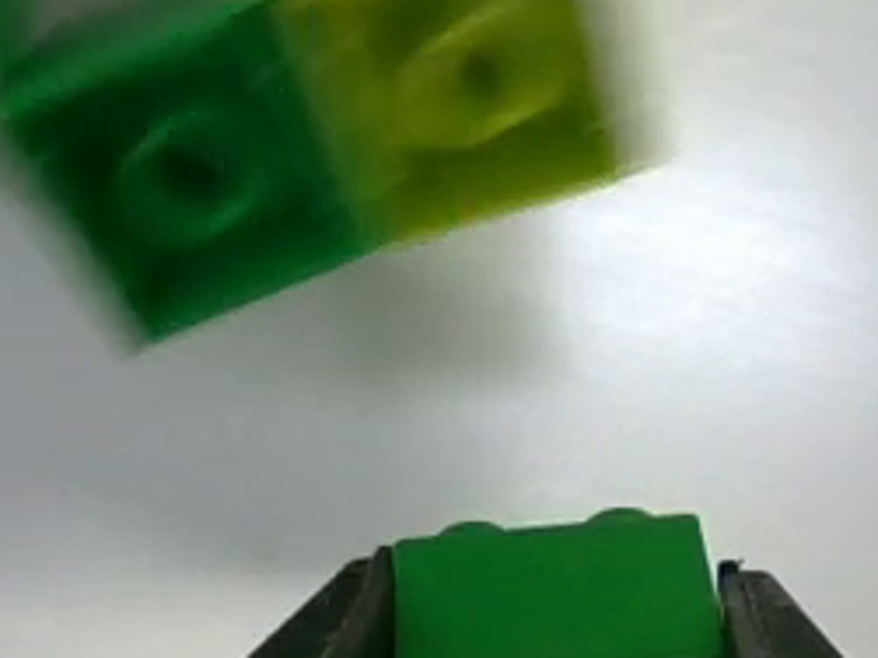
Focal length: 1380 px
Input: A curtain drawn sideways across the camera's view hides the small dark green lego at (557,649) sooner than the dark green studded plastic brick at (162,124). Was it drawn from the right or left?
Output: right
Input: If the photo were rotated 180 degrees, which side of the small dark green lego at (557,649) would the dark green studded plastic brick at (162,124) be on, right or left?
Output: right
